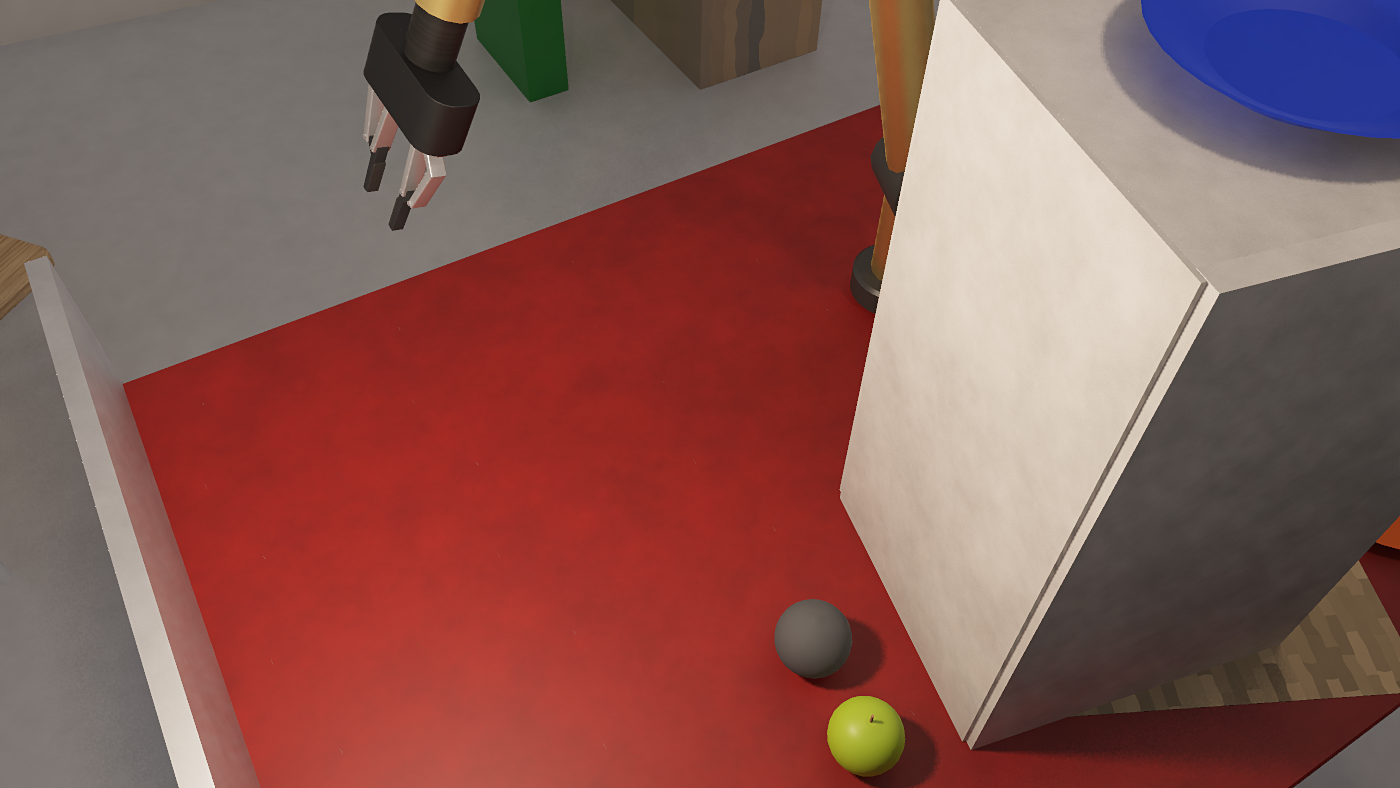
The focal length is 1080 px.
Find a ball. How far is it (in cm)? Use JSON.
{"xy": [813, 638], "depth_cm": 90.0}
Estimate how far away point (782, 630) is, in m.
0.916
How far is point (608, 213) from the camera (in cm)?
133.0
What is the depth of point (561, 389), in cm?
114.9
